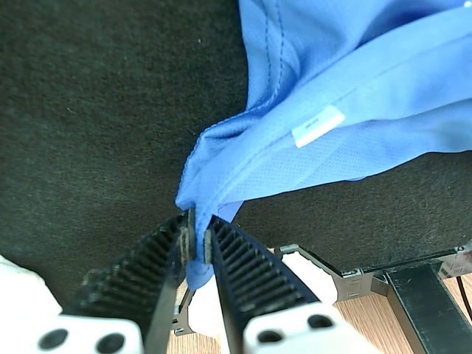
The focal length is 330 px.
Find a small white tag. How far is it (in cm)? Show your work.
Pixel: (317, 123)
Endpoints: (294, 141), (339, 111)
Span in pixels = sqrt((339 - 294)**2 + (141 - 111)**2) = 54 px
Actual span ~ 2.2 cm
Distance = focal length * actual span / span in pixels = 330 * 2.2 / 54 = 13.4 cm
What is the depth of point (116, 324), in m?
0.074
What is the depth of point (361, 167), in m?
0.173
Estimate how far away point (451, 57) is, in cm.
14.0
